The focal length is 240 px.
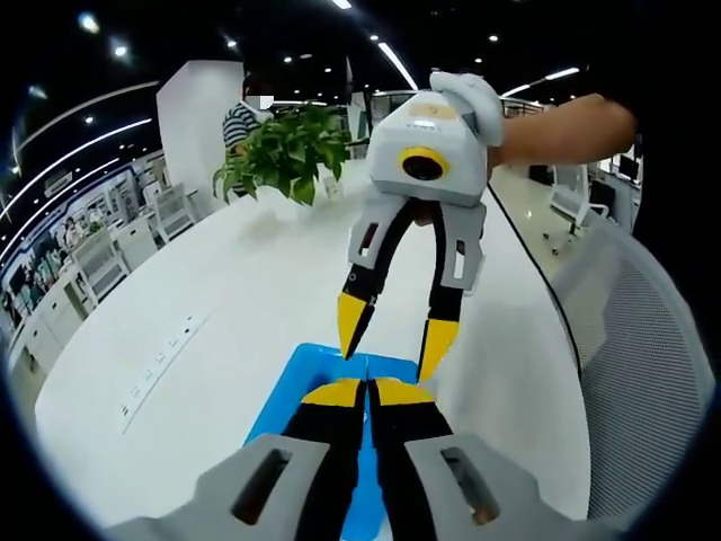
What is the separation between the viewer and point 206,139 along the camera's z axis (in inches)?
84.00

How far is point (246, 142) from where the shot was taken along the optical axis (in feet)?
1.803

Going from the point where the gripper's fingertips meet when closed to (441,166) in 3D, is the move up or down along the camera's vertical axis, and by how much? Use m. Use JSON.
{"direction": "up", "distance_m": 0.114}

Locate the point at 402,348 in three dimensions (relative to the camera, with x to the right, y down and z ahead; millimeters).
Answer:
(44, 94, 278)

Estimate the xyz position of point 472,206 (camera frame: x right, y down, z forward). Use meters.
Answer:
(0.074, -0.045, 0.151)

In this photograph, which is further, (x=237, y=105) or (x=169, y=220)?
(x=169, y=220)

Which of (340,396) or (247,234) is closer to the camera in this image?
(340,396)

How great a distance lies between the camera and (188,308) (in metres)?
0.374

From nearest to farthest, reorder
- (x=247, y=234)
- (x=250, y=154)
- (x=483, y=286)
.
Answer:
(x=483, y=286) → (x=250, y=154) → (x=247, y=234)

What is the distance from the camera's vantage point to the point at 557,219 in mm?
2396

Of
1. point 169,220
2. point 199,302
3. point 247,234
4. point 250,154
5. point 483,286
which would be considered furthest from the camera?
point 169,220

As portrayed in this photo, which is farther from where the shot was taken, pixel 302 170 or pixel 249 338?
pixel 302 170

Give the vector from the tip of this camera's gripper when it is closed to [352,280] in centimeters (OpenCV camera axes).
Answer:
(-1.4, -5.3, 5.4)

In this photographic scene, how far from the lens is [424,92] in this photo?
4.40 inches

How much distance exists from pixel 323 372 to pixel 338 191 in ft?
2.167

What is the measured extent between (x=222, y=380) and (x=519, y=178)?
18.562 ft

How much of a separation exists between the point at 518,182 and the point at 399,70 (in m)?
3.532

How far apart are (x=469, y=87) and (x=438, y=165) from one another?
55mm

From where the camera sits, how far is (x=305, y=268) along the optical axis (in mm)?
448

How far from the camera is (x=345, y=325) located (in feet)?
0.546

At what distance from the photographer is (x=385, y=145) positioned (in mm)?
115

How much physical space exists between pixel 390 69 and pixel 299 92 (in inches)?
81.27

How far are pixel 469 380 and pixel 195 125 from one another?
11.265 feet

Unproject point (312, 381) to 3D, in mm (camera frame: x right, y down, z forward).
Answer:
(-59, 121, 239)

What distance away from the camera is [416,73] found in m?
3.945

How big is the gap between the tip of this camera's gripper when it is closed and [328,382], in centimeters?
15.3

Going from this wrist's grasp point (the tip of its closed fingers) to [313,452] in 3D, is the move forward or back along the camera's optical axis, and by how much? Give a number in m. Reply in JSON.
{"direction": "back", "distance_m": 0.065}
